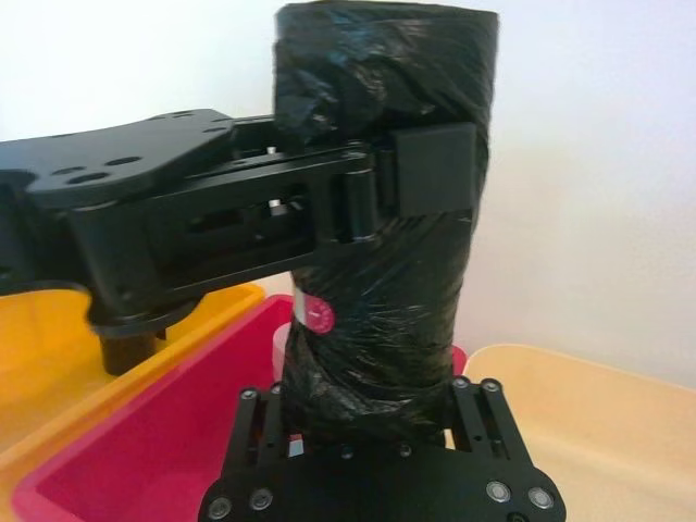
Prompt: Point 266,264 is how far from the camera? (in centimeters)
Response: 8.8 centimeters

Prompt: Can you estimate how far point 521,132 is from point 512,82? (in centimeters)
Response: 4.2 centimeters

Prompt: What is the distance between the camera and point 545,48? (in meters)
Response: 0.336 meters

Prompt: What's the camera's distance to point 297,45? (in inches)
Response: 3.4 inches

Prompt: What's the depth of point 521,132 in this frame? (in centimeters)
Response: 36.4 centimeters

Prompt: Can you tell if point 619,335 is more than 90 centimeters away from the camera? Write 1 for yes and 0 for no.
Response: 0

